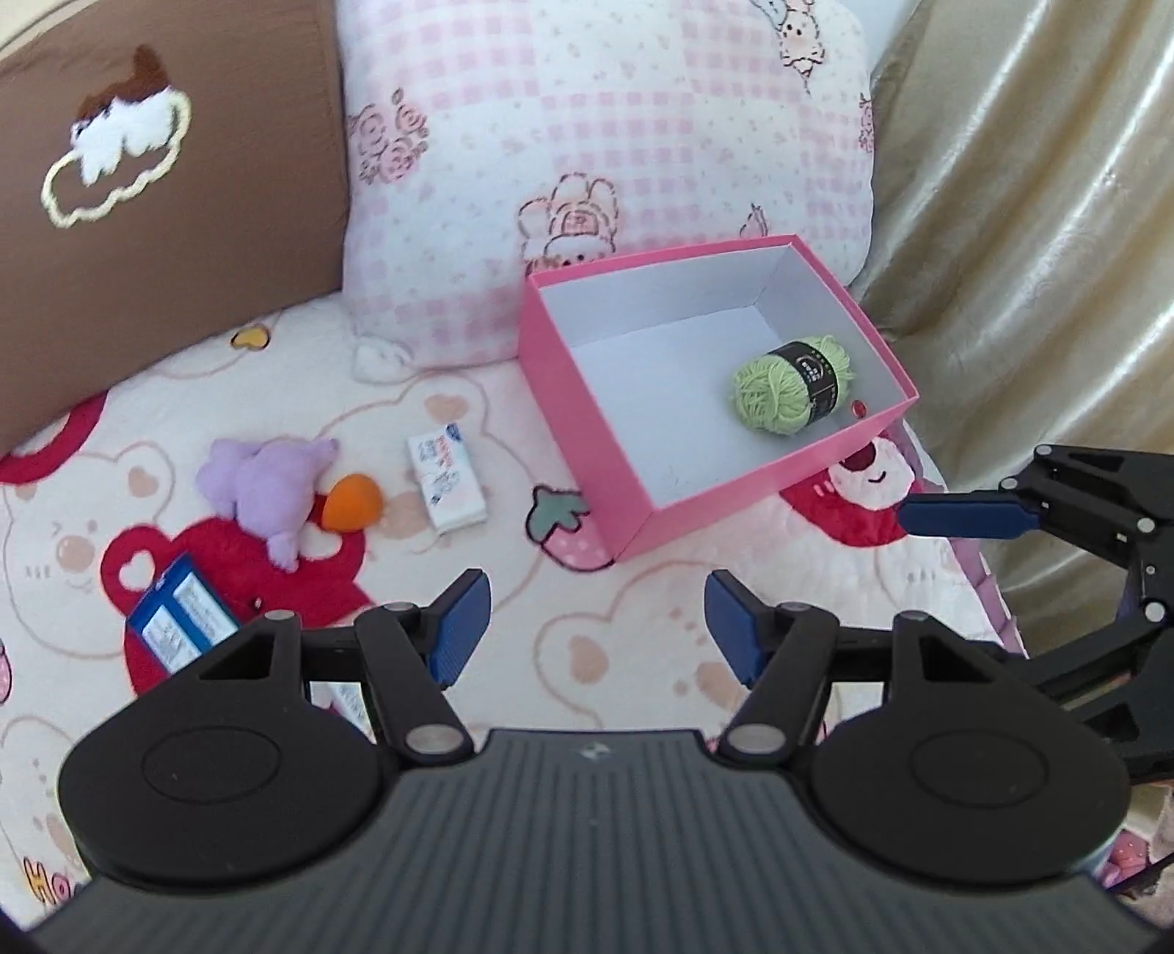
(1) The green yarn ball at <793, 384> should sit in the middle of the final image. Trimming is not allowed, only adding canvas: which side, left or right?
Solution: right
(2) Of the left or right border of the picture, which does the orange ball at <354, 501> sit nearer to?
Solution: left
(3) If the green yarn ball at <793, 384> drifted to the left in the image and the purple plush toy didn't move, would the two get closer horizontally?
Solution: yes
